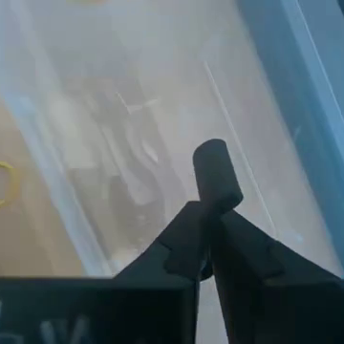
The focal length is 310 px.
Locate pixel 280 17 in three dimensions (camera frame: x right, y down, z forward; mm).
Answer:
(87, -125, 248)

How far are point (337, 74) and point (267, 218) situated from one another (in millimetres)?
142

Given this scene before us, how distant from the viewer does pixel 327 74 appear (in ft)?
0.85

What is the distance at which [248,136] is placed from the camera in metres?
0.23

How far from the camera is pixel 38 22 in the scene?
19.0 cm

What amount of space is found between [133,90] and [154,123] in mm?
26

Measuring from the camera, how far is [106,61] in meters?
0.20

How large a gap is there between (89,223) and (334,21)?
26.7 cm

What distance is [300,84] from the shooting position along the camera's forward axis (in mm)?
250

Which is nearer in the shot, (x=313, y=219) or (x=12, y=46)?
(x=12, y=46)

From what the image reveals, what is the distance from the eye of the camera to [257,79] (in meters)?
0.24

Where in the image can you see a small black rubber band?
(213, 174)

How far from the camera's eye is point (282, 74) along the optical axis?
245mm

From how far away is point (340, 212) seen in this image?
9.85 inches

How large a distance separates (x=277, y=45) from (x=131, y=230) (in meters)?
0.18

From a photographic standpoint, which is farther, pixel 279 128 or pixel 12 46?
pixel 279 128

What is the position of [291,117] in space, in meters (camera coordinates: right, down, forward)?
(0.094, -0.043, 0.244)

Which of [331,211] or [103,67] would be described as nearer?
[103,67]
